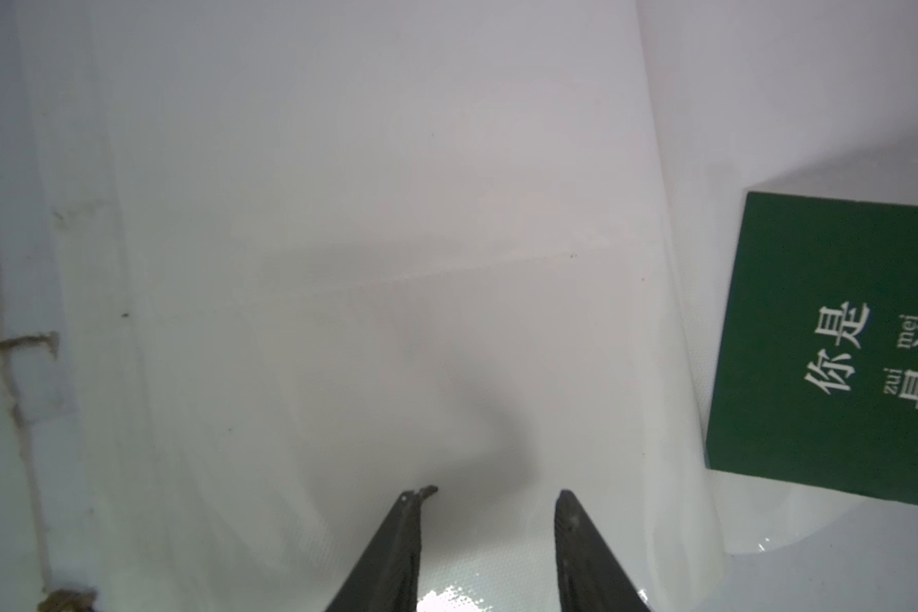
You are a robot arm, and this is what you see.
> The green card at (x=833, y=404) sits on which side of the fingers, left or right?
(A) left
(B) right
B
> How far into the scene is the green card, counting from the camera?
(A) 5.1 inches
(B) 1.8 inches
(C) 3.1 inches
A
